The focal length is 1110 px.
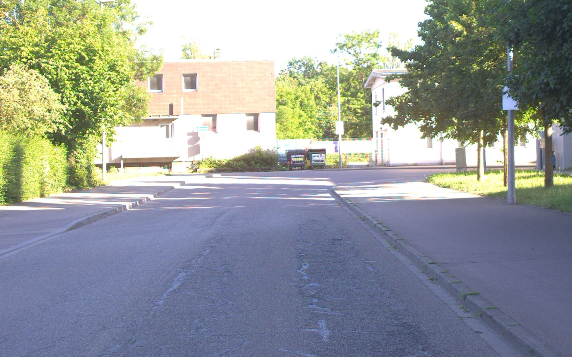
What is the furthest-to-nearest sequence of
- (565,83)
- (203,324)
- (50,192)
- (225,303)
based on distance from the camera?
(50,192), (565,83), (225,303), (203,324)

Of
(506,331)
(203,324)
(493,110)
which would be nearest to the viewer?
(506,331)

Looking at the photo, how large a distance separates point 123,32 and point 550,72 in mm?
33718

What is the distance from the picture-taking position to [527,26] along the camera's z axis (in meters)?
18.6

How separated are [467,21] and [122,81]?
16878 millimetres

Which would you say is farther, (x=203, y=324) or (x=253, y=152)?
(x=253, y=152)

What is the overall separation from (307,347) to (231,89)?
221 feet

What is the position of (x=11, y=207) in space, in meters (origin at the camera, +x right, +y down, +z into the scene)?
(-7.75, 0.80, 31.27)

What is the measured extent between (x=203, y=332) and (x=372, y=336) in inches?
57.7

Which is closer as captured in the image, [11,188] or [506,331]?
[506,331]

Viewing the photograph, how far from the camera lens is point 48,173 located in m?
36.7

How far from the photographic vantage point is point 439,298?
39.0 feet

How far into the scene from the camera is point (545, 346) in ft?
27.4

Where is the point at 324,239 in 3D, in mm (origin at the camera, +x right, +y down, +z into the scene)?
(695, 1088, 19939)

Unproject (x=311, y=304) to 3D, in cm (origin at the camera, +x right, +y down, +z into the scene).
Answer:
(26, 130, 1142)

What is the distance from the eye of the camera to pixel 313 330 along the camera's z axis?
9781 mm

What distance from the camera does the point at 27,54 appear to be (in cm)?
4300

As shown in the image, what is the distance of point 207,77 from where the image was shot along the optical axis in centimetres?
7586

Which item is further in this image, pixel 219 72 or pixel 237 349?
pixel 219 72

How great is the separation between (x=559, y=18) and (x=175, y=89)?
59.1m

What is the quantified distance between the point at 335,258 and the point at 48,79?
23104mm

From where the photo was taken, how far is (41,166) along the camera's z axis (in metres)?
36.0

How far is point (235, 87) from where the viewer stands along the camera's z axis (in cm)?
7586
